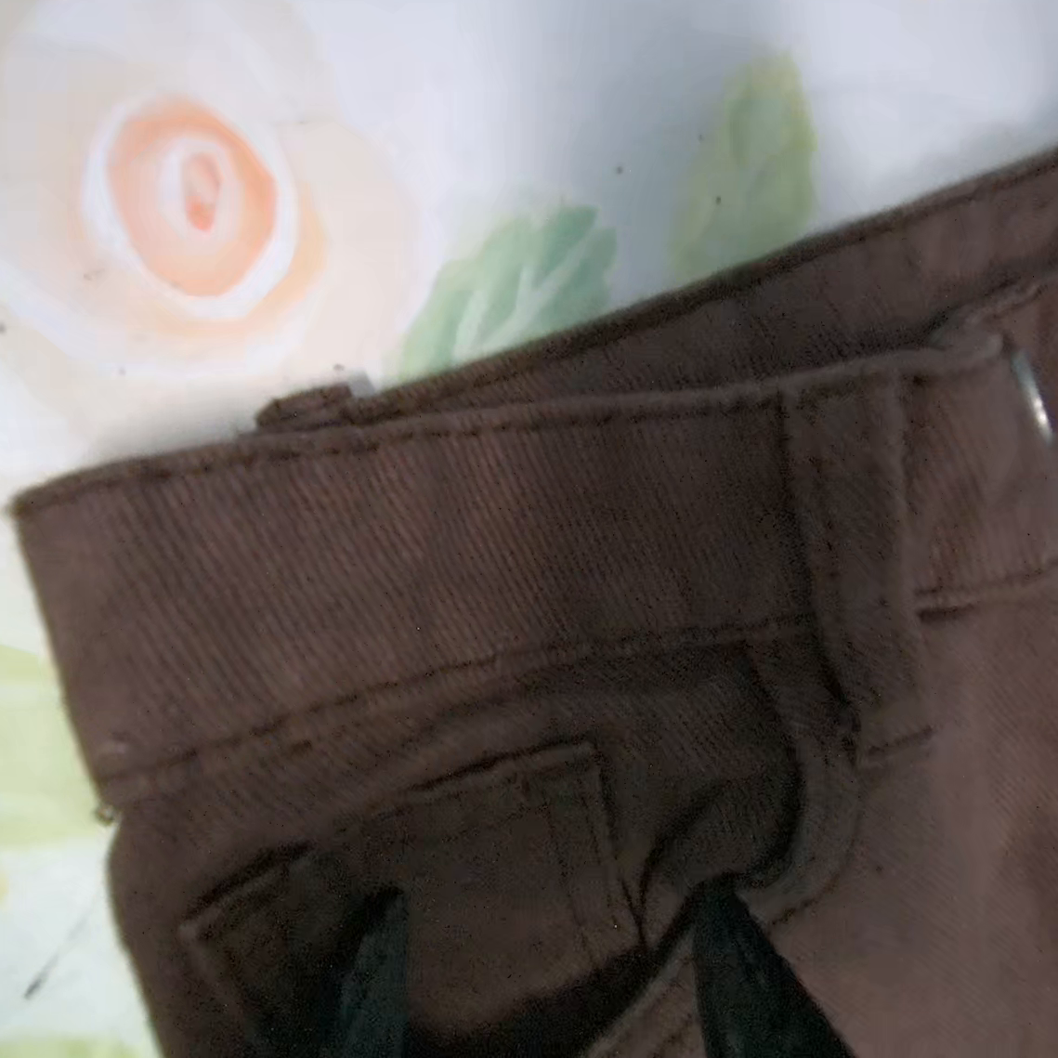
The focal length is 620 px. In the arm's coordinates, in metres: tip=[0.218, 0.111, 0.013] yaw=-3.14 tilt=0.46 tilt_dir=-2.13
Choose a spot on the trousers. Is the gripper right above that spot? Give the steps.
Trousers: pixel (680, 603)
Spot straight below the gripper: (542, 900)
Error right in the image: about 0.022 m
Error up in the image: about 0.042 m
Image right, in the arm's axes = (cos(yaw), sin(yaw)) = (cos(-3.14), sin(-3.14)) = (-1.000, -0.002)
Image up, in the arm's axes = (-sin(yaw), cos(yaw)) = (0.002, -1.000)
Move = error right * image right + error up * image up = 0.022 * (-1.000, -0.002) + 0.042 * (0.002, -1.000) = (-0.022, -0.042) m
Target = tip + move = (0.218, 0.111) + (-0.022, -0.042) = (0.196, 0.069) m
Distance to move = sqrt((-0.022)^2 + (-0.042)^2) = 0.047 m
Lined up (within 0.02 m)? 0.047 >= 0.02, so no
